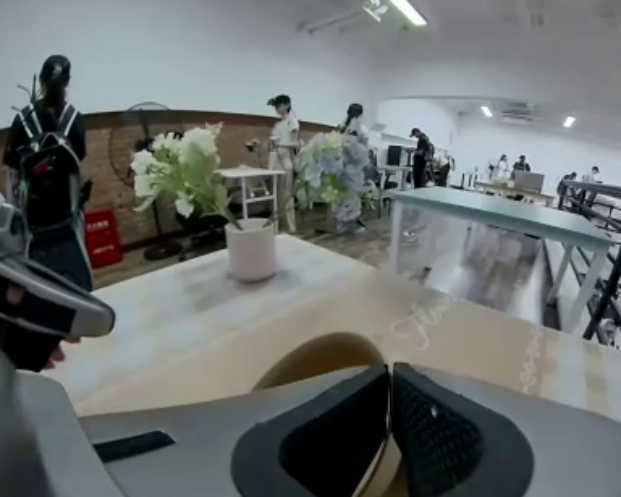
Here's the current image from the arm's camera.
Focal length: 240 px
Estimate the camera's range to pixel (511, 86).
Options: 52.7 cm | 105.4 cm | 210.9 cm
210.9 cm
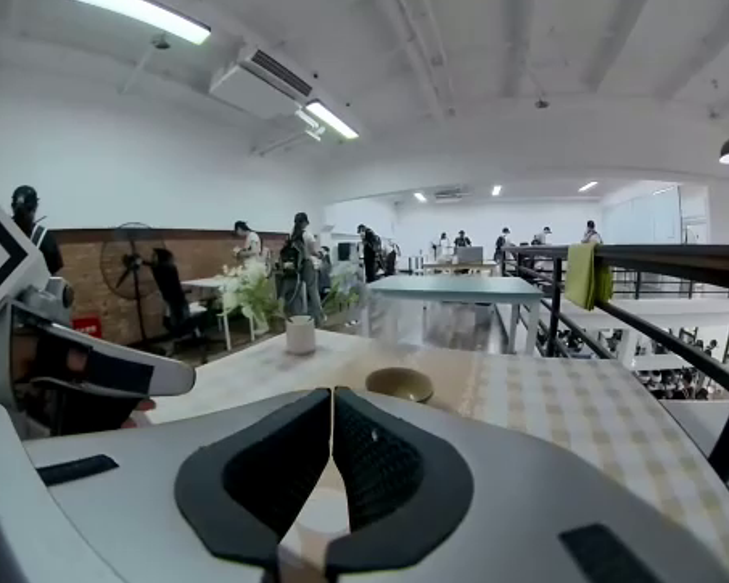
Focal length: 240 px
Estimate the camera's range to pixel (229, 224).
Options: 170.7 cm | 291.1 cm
291.1 cm
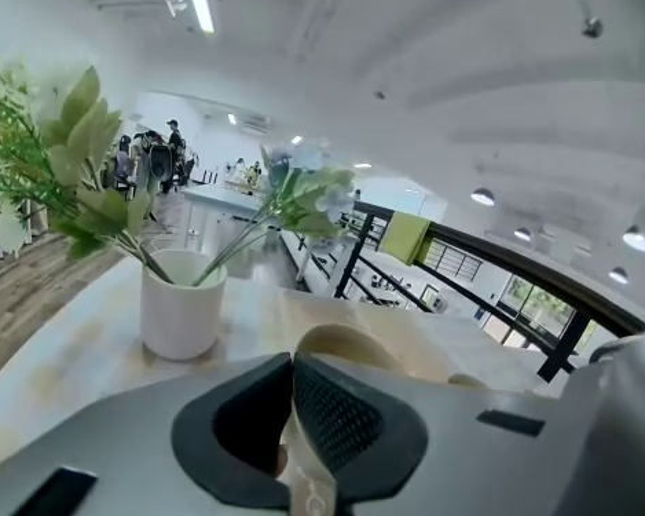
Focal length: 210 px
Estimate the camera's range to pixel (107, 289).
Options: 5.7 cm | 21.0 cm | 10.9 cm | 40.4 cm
21.0 cm
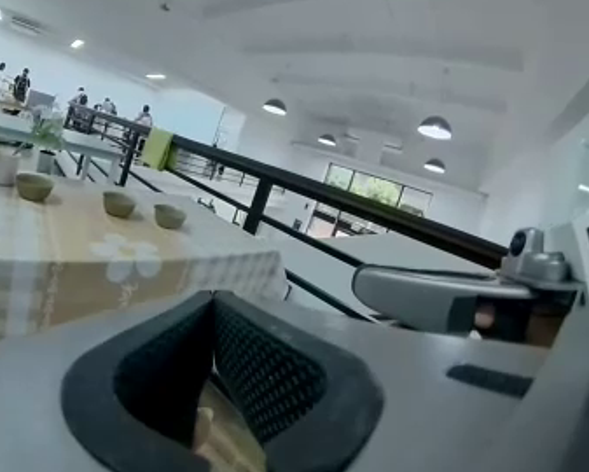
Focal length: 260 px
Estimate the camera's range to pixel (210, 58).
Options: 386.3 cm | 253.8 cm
386.3 cm
